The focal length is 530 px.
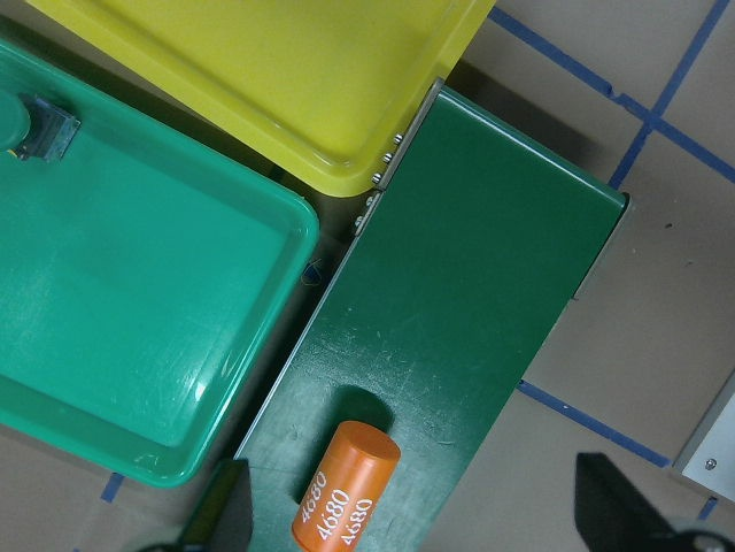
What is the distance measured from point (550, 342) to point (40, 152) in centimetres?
40.9

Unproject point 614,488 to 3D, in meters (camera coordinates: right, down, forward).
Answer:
(0.057, 0.051, 0.125)

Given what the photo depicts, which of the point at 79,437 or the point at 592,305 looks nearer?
the point at 79,437

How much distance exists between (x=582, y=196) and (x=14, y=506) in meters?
0.501

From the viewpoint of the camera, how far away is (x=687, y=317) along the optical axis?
1.498ft

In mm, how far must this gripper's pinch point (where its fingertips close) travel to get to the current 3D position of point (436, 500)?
254

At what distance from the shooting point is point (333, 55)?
1.285ft

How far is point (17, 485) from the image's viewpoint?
0.425m

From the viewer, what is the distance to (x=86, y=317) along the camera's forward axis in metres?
0.408

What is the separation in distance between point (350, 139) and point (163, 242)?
16.2 centimetres

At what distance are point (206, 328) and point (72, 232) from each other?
0.396 ft

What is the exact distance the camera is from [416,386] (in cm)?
37.1

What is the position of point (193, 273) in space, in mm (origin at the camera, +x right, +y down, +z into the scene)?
(-139, 0, 409)

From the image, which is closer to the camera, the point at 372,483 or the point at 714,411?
the point at 372,483

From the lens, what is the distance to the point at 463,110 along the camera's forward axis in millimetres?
342

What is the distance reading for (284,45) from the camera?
387 mm

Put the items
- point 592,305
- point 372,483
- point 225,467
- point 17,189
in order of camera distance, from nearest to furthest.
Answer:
point 225,467, point 372,483, point 17,189, point 592,305

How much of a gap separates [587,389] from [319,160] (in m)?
0.297

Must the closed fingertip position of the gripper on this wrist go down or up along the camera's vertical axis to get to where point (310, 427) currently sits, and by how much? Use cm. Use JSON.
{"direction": "down", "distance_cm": 4.8}

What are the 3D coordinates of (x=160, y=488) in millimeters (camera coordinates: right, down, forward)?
(-166, 167, 411)

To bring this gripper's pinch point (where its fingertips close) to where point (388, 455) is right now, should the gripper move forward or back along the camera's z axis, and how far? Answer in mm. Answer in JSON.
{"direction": "forward", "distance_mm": 197}

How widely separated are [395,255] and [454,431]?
0.134 m

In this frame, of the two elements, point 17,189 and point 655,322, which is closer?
point 17,189

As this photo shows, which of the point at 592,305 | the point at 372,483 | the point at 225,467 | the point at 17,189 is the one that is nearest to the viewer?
the point at 225,467

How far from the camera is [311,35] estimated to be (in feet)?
1.272

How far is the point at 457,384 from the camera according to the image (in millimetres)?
373

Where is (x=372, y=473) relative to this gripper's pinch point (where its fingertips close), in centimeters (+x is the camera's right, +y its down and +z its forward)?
(-1.2, 7.3, 19.2)
